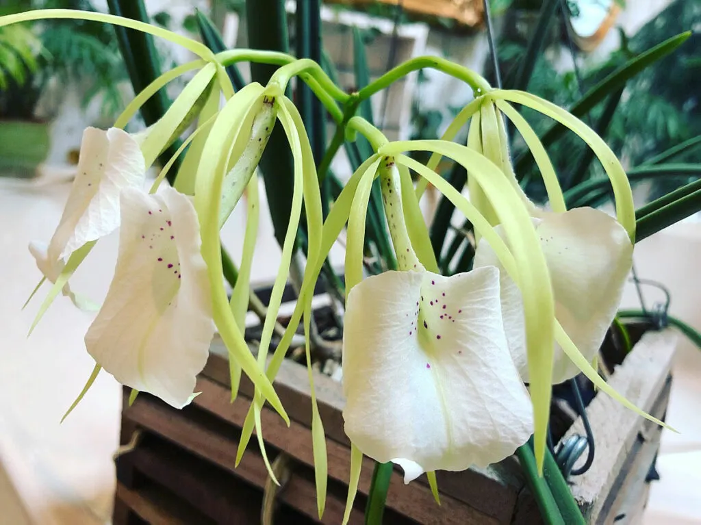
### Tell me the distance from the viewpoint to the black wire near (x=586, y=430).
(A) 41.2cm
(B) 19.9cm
B

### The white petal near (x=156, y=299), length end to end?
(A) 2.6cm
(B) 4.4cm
B

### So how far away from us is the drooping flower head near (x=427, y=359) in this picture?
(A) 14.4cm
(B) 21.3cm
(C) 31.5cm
A

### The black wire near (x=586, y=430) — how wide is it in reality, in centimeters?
0.2cm

